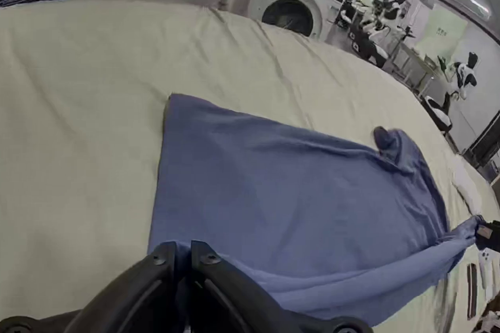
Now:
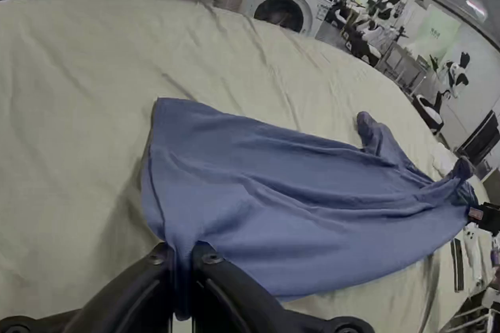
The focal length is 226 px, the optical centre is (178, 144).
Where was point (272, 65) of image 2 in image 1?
[289, 78]
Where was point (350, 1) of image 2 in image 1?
[355, 1]
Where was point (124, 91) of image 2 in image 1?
[118, 120]
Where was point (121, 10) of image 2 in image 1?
[119, 16]
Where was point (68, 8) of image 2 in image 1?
[61, 15]
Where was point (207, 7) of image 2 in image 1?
[213, 11]
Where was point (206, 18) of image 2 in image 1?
[212, 24]
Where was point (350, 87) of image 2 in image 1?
[369, 99]
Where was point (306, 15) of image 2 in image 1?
[315, 18]
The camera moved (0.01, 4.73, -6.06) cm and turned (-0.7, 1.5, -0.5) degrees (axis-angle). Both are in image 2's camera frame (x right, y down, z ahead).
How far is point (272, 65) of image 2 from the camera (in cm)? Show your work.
Same point in image 1: (289, 78)
Lens distortion: too large to triangulate
Depth ≈ 51.6 cm
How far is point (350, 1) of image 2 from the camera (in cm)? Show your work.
Same point in image 1: (355, 1)
Lens distortion: too large to triangulate
Depth ≈ 427.9 cm
